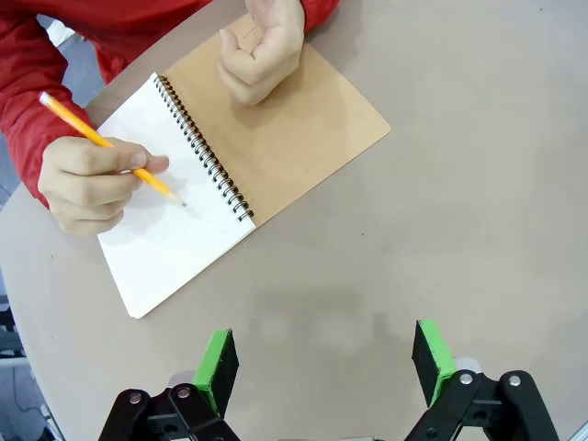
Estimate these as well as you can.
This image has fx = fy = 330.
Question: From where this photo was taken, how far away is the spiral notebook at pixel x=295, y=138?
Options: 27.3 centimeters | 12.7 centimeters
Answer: 27.3 centimeters

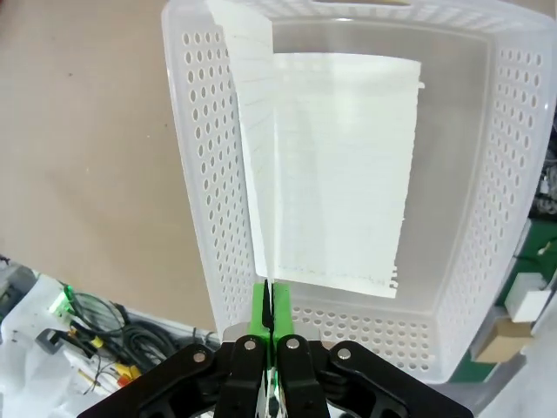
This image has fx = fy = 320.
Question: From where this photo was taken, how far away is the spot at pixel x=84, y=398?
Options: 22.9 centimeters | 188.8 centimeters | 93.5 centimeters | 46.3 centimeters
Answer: 93.5 centimeters

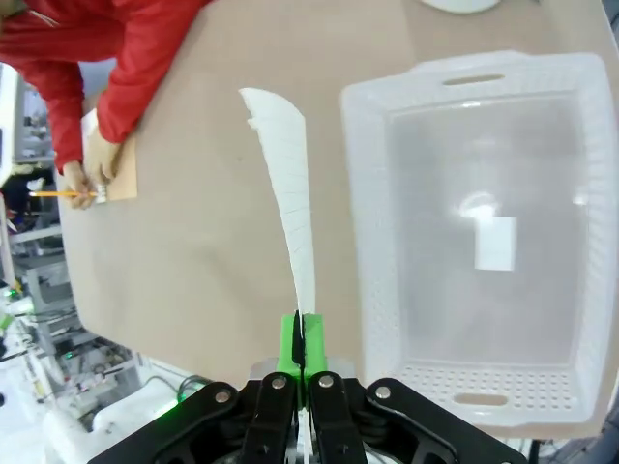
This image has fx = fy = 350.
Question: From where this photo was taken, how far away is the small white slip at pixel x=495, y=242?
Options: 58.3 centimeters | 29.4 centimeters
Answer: 29.4 centimeters

